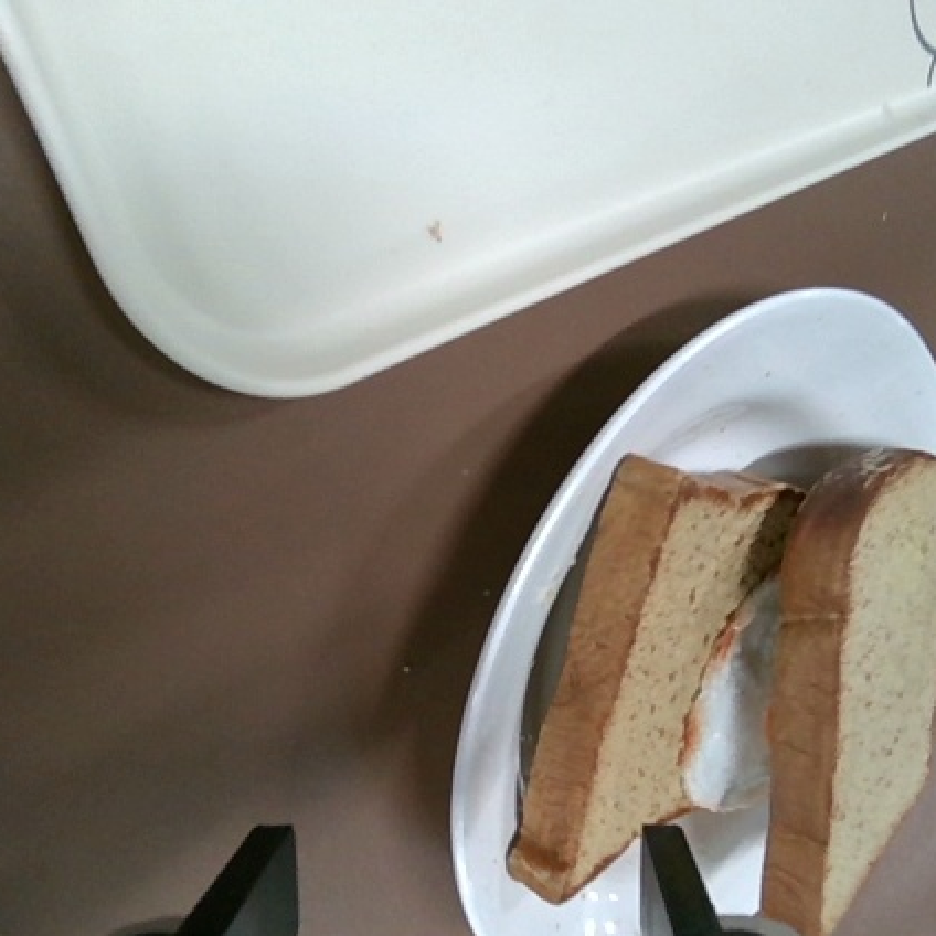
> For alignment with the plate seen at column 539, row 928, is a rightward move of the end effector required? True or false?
True
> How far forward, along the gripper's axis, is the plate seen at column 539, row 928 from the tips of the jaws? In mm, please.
66
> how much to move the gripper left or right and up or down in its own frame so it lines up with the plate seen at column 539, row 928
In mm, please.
right 15, then down 51
